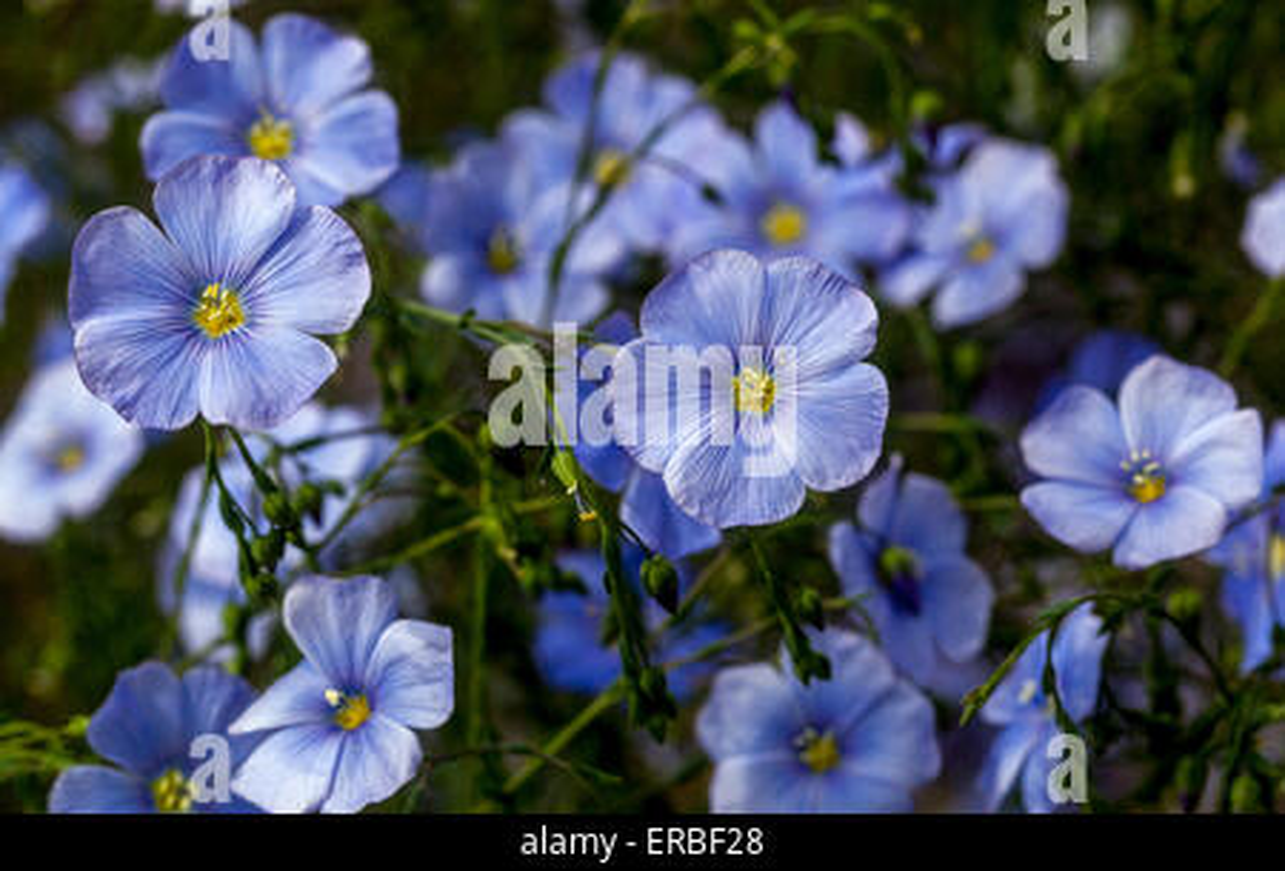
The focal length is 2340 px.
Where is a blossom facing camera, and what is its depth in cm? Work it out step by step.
Position in the image: (212, 298)
Opposite edges: (75, 352), (361, 244)
Apparent span = sqrt((361 - 75)^2 + (352 - 244)^2) = 306 px
Real span: about 2.9 cm
Depth = focal length * real span / apparent span = 2340 * 2.9 / 306 = 22.2 cm
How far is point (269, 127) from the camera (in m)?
0.263
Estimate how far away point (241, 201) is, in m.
0.224
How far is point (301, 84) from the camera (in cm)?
26.6
